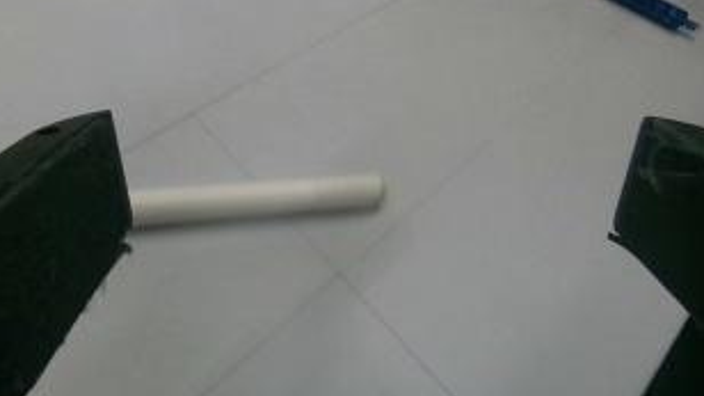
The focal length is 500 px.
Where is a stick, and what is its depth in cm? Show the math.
Pixel: (261, 200)
Edges: (256, 182), (259, 219)
Span in the image = √((259 - 256)² + (219 - 182)²) = 37 px
Physical span ≈ 1.4 cm
Distance = focal length × physical span / span in the image = 500 × 1.4 / 37 = 18.9 cm
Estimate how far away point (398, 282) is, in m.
0.189
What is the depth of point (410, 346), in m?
0.178
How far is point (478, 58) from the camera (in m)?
0.260
